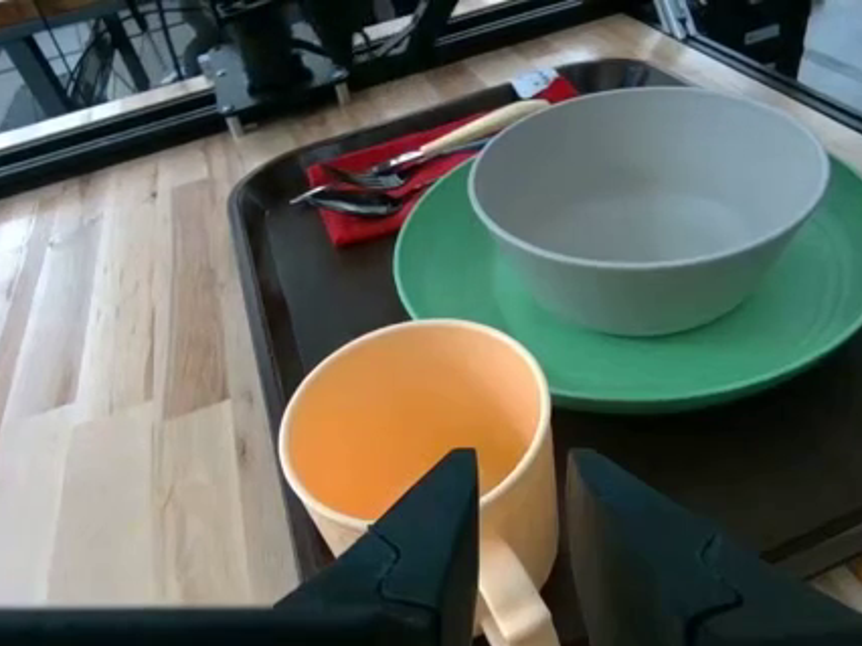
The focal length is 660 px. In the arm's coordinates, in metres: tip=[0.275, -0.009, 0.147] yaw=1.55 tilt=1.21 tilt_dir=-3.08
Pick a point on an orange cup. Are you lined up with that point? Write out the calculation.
Orange cup: pixel (409, 438)
Going straight down, the gripper lands: below the image
Offset right in the image: about -0.057 m
Offset up in the image: about 0.109 m
Image right, in the arm's axes = (cos(yaw), sin(yaw)) = (cos(1.55), sin(1.55)) = (0.021, 1.000)
Image up, in the arm's axes = (-sin(yaw), cos(yaw)) = (-1.000, 0.021)
Move = offset right * image right + offset up * image up = -0.057 * (0.021, 1.000) + 0.109 * (-1.000, 0.021) = (-0.110, -0.055) m
New position = tip + move = (0.275, -0.009) + (-0.110, -0.055) = (0.165, -0.064) m
Length of the move = sqrt((-0.110)^2 + (-0.055)^2) = 0.123 m
Lined up (within 0.02 m)? 0.123 >= 0.02, so no
